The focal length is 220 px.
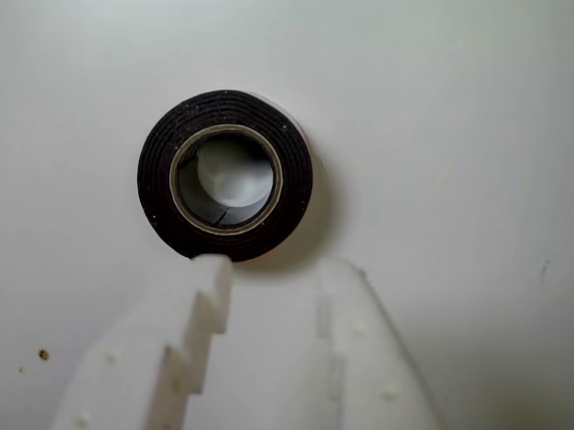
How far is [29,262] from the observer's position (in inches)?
8.16

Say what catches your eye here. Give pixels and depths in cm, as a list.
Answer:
- roll (225, 174): 19.4 cm

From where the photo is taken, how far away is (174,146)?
166 mm

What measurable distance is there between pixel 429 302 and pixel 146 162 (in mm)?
264

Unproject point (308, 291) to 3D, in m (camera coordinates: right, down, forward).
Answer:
(0.019, 0.068, 0.202)

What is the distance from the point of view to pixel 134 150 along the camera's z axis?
0.20 metres

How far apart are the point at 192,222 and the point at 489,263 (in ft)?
0.84

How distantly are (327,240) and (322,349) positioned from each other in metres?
0.10

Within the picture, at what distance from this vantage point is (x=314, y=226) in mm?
202

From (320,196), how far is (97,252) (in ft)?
0.70

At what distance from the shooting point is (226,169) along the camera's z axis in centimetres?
19.3

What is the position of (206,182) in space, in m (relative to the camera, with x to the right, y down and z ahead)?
(-0.070, -0.028, 0.194)

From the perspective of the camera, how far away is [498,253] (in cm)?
20.3

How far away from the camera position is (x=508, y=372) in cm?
20.9

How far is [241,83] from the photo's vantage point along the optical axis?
0.640 feet
